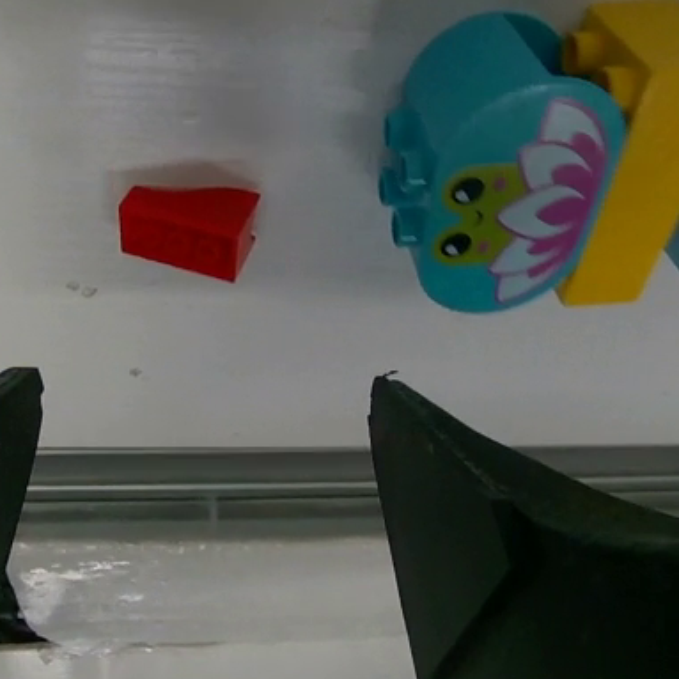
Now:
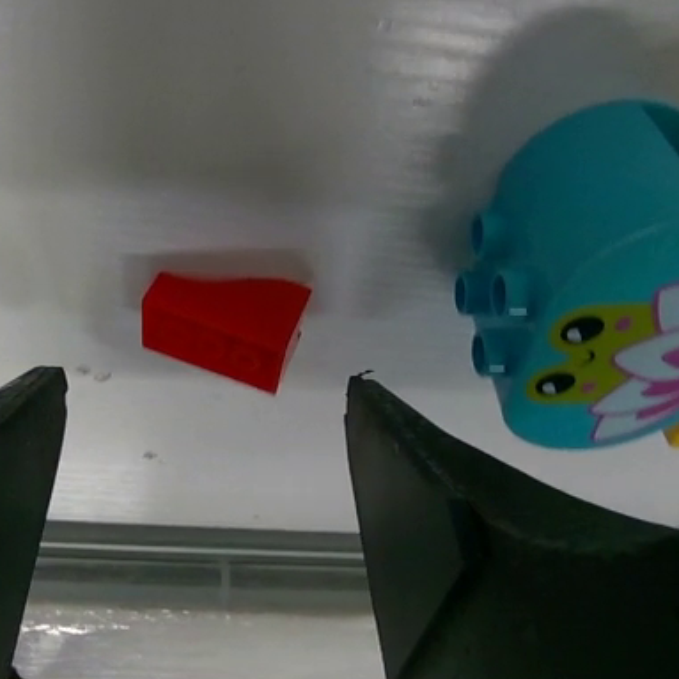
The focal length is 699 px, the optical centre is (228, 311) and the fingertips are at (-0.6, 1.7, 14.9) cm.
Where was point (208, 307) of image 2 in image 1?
[174, 209]
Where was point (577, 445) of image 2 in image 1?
[485, 308]
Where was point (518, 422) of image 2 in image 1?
[433, 287]
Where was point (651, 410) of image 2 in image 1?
[539, 268]
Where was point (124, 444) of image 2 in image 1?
[112, 362]
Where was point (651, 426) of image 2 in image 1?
[543, 285]
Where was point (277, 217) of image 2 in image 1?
[226, 128]
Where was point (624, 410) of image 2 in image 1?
[517, 269]
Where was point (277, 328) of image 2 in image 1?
[232, 220]
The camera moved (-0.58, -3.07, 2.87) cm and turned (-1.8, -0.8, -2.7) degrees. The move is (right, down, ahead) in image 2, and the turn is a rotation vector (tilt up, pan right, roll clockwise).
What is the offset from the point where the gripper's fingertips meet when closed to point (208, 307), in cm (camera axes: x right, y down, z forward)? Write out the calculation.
Match in image 1: (174, 209)
Lens distortion: small
Corrected for the turn = (174, 209) rotated by (1.8, 0.8, 2.7) degrees = (189, 184)
Disparity in y = 184 - 307 = -123 px
Pixels from centre = 184 - 311 = -127 px
Depth = (focal length · move down - pixels from centre · move ahead) / disparity = (699 · (-3.07) - (-127) · 2.87) / (-123) = (-2145.93 - (-364.49)) / (-123) = -1781.44 / (-123) = 14.5 cm
Right of the camera = (x - centre x) · depth / focal length = (208 - 228) · 14.5 / 699 = -0.4 cm
Down from the camera = (y - centre y) · depth / focal length = (307 - 311) · 14.5 / 699 = -0.1 cm
From the fingertips = (right, down, depth) - fingertips = (-0.4, -0.1, 14.5) - (-0.6, 1.7, 14.9) = (0.2, -1.8, -0.4) cm
Would the fingertips close on that exact spot? maybe
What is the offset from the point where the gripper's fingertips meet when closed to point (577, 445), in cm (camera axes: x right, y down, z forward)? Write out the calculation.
Match in image 1: (485, 308)
Lens distortion: small
Corrected for the turn = (485, 308) rotated by (1.8, 0.8, 2.7) degrees = (497, 298)
Disparity in y = 298 - 445 = -147 px
Pixels from centre = 298 - 311 = -13 px
Depth = (focal length · move down - pixels from centre · move ahead) / disparity = (699 · (-3.07) - (-13) · 2.87) / (-147) = (-2145.93 - (-37.31)) / (-147) = -2108.62 / (-147) = 14.3 cm
Right of the camera = (x - centre x) · depth / focal length = (577 - 228) · 14.3 / 699 = 7.1 cm
Down from the camera = (y - centre y) · depth / focal length = (445 - 311) · 14.3 / 699 = 2.7 cm
From the fingertips = (right, down, depth) - fingertips = (7.1, 2.7, 14.3) - (-0.6, 1.7, 14.9) = (7.7, 1.0, -0.6) cm
Would the fingertips close on that exact spot? no
